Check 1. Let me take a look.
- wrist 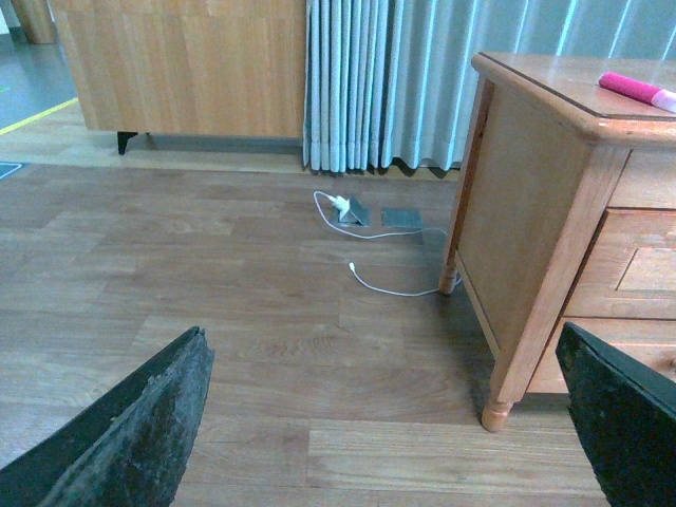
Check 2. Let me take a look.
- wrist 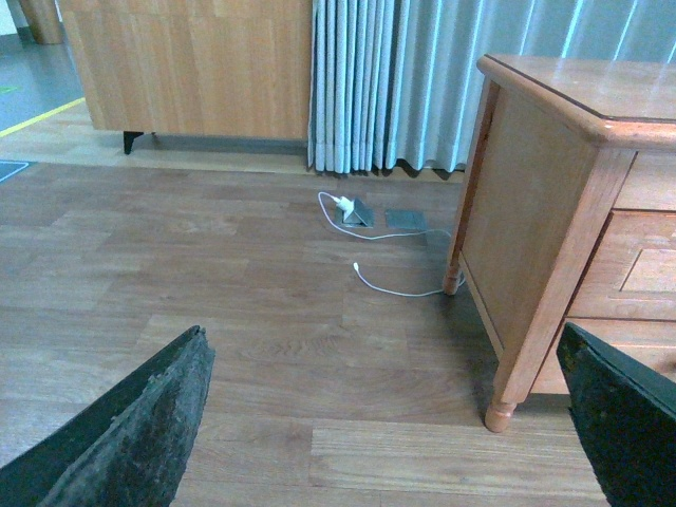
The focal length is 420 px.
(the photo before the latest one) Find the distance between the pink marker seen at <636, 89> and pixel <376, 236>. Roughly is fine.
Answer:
0.8 m.
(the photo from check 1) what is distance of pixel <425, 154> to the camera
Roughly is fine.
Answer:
1.6 m.
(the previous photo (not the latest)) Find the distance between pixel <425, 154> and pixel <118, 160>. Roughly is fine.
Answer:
1.2 m.
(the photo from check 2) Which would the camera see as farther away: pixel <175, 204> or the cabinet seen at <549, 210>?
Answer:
Pixel <175, 204>.
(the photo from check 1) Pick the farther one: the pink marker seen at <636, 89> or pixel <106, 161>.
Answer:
Pixel <106, 161>.
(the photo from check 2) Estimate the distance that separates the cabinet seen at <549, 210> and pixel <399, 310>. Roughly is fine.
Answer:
0.5 m.
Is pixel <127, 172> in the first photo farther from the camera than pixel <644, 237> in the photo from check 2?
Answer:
Yes.
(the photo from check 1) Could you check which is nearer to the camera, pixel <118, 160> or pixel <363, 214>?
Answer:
Pixel <363, 214>.
